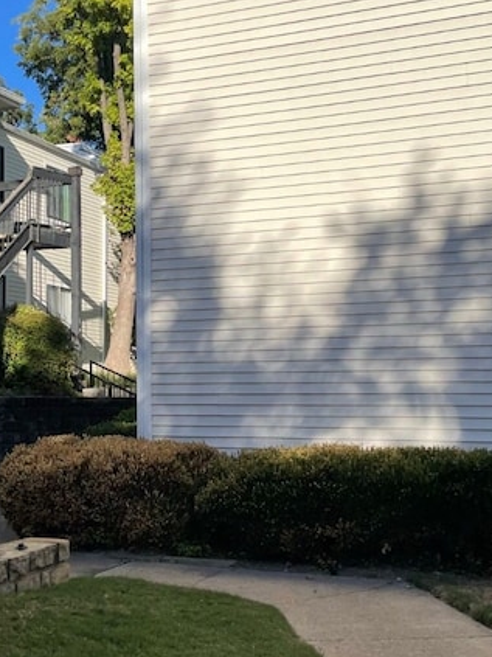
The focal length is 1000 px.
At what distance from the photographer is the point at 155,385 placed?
1116 centimetres

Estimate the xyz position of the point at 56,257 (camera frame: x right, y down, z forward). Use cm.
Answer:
(-459, -173, 2401)

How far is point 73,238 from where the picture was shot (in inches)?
822

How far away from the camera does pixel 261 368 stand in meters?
10.7

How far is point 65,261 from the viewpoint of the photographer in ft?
79.2

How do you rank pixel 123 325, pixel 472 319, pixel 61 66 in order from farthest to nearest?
1. pixel 61 66
2. pixel 123 325
3. pixel 472 319

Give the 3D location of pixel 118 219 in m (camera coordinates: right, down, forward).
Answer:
(-2.98, -2.55, 23.31)

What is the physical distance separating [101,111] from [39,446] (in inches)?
650

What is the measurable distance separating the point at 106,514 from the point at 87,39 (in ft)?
56.0

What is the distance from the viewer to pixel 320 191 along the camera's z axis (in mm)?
10587

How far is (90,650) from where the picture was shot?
4.86m

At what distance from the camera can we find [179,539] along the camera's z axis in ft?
29.5

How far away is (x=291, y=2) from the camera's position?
10.8 meters

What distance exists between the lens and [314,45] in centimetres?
1068

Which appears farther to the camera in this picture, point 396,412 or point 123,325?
point 123,325

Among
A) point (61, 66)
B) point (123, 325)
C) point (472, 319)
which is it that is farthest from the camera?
point (61, 66)

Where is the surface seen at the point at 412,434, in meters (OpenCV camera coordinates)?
(1.62, 1.04, 10.09)

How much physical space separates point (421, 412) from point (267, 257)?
89.7 inches

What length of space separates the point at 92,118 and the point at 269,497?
22.1 meters

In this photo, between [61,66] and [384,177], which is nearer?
[384,177]

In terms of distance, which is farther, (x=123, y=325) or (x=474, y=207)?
(x=123, y=325)

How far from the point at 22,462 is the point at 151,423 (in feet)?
7.51

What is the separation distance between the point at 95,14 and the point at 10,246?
7318mm
